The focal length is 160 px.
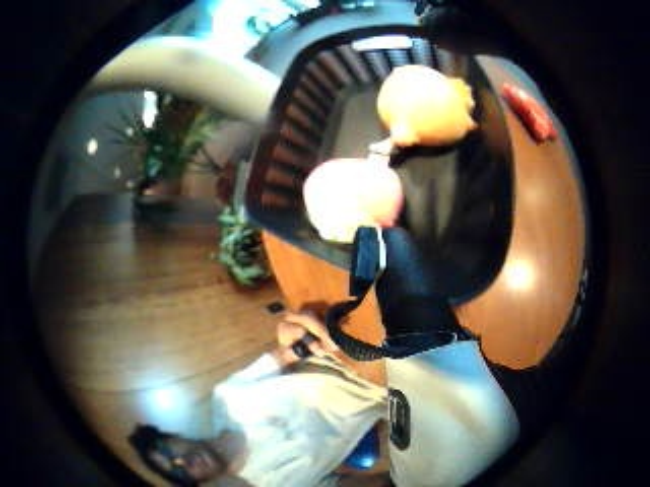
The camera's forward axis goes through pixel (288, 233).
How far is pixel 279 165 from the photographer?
0.27m

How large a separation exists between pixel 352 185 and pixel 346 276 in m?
0.17

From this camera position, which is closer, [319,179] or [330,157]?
[319,179]

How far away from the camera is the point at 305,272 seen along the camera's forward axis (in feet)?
1.06

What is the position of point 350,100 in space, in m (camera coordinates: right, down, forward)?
(0.130, -0.282, 0.255)

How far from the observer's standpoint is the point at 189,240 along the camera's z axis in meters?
1.50

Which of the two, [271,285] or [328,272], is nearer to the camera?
[328,272]

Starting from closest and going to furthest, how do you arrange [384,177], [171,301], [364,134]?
[384,177]
[364,134]
[171,301]

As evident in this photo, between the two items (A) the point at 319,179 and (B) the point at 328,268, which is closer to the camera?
(A) the point at 319,179

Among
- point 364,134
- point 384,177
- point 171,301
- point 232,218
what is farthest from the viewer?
point 232,218

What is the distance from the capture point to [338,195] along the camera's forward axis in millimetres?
162

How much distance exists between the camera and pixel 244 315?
0.85m

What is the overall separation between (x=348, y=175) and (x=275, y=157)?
0.14 m

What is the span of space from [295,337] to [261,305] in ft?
2.71

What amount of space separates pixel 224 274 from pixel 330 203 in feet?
3.94

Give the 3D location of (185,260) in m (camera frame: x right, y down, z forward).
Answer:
(-0.858, 0.233, 1.159)

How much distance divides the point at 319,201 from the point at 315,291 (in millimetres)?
203

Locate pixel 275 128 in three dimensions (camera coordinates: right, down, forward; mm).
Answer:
(-23, -179, 238)

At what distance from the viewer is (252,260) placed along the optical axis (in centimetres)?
111.2

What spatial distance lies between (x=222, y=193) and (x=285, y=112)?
1.75 m

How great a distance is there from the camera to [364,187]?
15.7 cm

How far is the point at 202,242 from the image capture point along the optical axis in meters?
1.55

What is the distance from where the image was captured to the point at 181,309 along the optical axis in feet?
2.37
